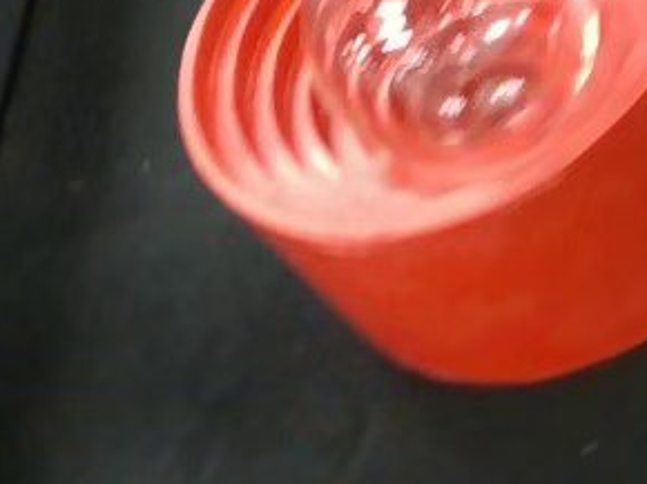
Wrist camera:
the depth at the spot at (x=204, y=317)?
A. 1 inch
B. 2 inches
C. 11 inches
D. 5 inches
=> C
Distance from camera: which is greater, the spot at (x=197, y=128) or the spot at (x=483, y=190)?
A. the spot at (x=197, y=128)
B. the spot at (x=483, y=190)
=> A
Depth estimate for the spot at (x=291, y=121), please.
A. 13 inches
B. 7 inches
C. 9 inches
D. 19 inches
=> C
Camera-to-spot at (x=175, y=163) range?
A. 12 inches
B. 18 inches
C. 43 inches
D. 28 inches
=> A
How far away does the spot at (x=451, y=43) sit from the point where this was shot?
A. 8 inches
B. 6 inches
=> A
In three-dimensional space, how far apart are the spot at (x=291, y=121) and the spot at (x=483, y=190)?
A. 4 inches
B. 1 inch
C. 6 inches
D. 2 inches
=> D
